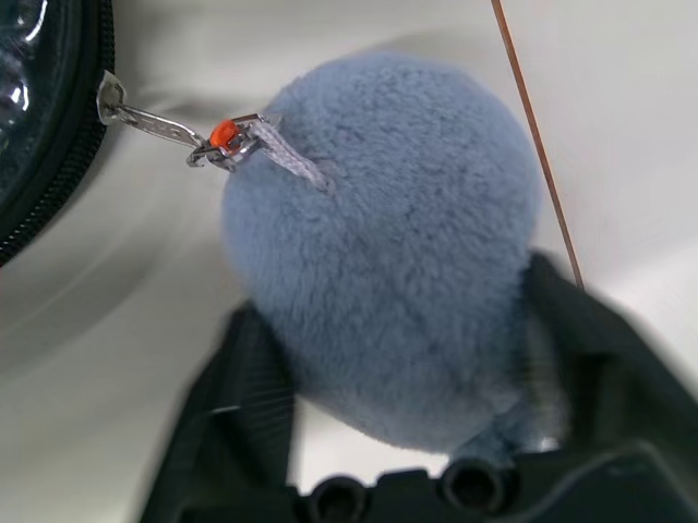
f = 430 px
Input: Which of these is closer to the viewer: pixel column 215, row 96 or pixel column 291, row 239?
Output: Pixel column 291, row 239
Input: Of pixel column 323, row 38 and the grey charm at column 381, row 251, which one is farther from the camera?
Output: Pixel column 323, row 38
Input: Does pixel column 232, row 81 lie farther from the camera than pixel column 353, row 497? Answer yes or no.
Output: Yes
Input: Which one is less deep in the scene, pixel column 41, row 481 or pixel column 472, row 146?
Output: Pixel column 472, row 146
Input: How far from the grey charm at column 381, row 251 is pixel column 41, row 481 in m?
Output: 0.104 m
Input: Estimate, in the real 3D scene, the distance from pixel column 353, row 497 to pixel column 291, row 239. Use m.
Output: 0.045 m
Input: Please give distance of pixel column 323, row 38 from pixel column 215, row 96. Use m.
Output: 0.031 m
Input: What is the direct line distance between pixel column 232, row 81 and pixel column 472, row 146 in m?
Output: 0.060 m
